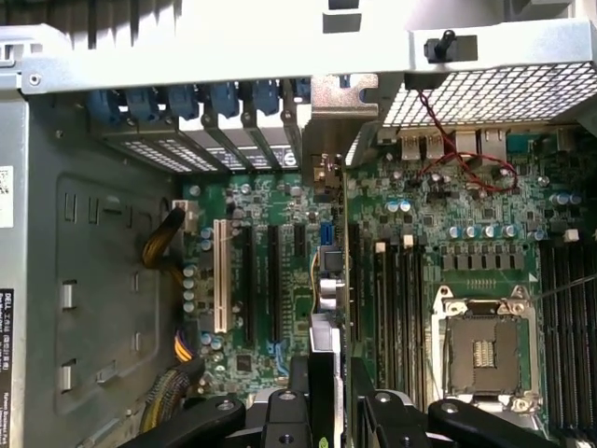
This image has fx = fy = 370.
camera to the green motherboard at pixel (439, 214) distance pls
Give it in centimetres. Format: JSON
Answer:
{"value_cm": 28.3}
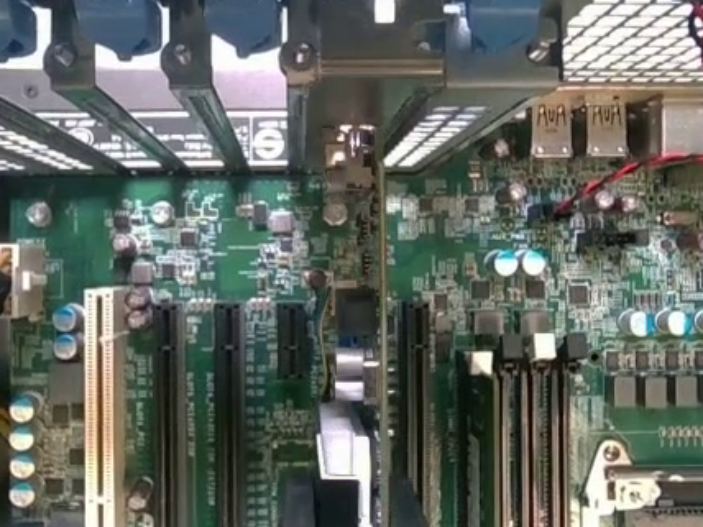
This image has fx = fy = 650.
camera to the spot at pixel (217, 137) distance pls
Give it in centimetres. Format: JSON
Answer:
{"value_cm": 15.9}
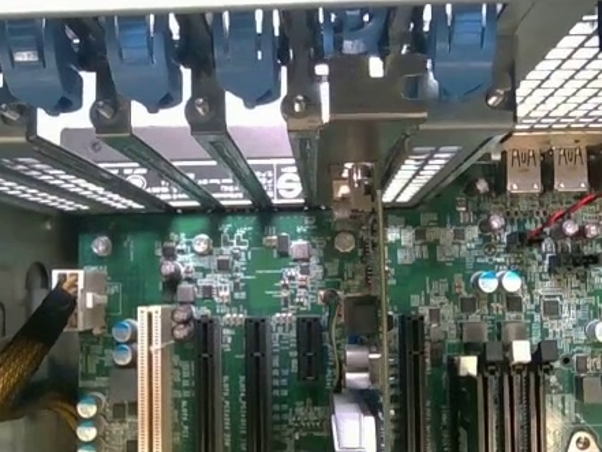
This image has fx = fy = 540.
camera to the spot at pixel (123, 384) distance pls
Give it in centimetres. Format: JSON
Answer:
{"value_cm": 21.4}
